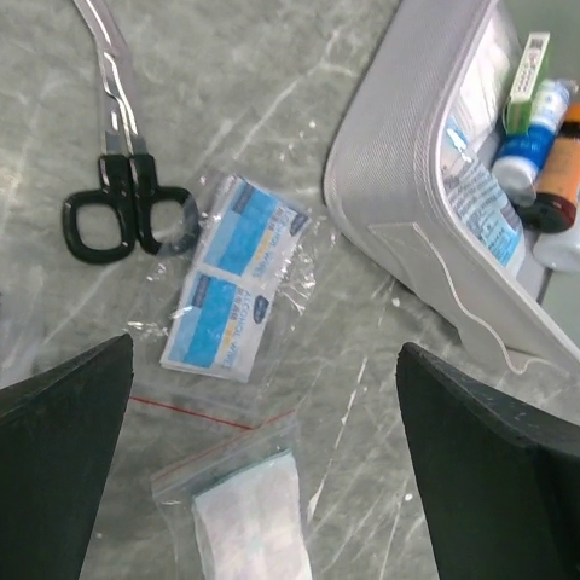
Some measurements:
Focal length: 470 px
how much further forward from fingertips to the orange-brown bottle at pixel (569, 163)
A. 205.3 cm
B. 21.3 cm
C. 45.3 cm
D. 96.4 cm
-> B.
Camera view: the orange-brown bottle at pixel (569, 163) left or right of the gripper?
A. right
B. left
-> A.
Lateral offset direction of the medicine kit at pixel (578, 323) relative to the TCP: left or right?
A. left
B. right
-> B.
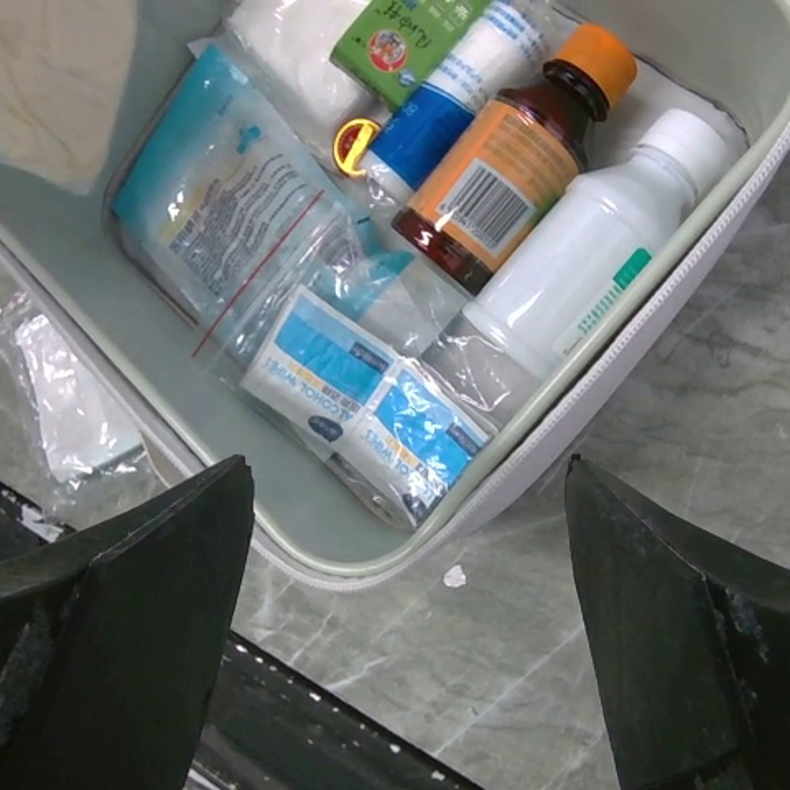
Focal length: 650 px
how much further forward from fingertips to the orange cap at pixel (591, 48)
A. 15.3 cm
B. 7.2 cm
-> A.
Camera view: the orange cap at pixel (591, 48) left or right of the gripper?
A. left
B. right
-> B.
